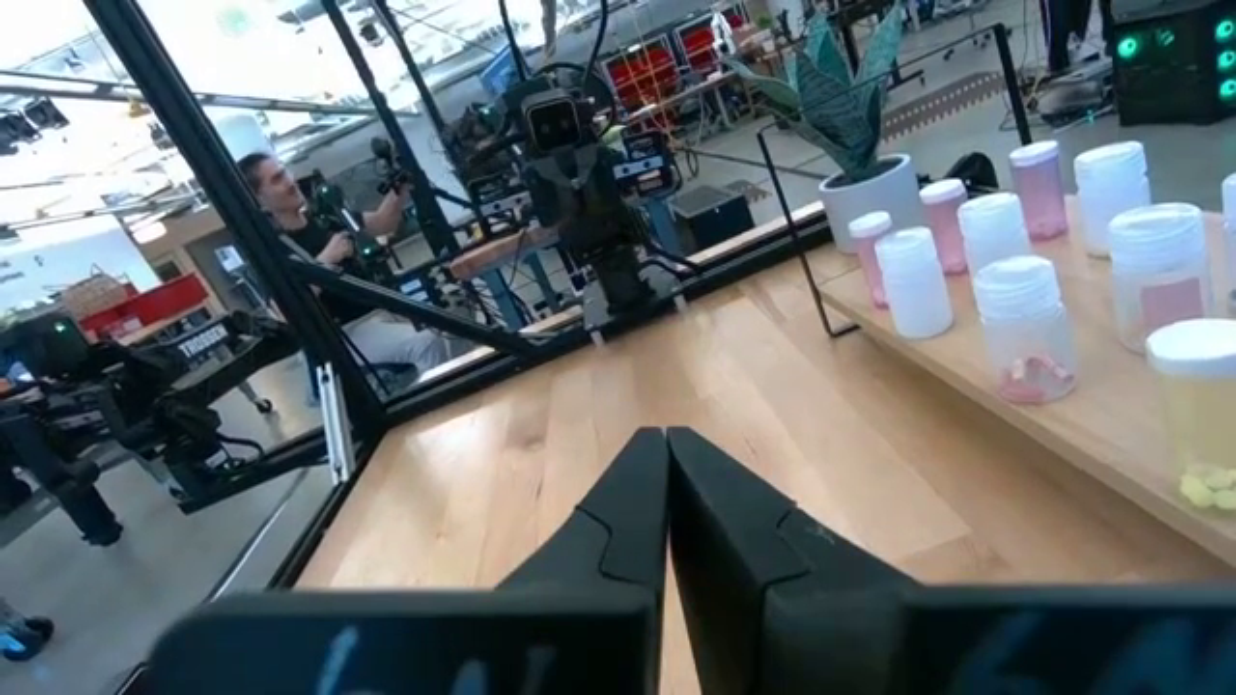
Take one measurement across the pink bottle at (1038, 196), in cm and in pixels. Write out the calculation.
True size ≈ 6.6 cm
Opposite edges: (1032, 143), (1044, 238)
Size in the image = √((1044 − 1032)² + (238 − 143)²) = 96 px
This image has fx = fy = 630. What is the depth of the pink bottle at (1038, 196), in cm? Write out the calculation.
Distance from the camera = focal length × true size / size in the image = 630 × 6.6 / 96 = 43.3 cm
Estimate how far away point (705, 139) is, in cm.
448.1
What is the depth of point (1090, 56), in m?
3.56
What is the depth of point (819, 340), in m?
0.53
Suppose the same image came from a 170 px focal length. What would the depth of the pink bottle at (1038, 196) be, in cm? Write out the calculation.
Distance from the camera = focal length × true size / size in the image = 170 × 6.6 / 96 = 11.7 cm
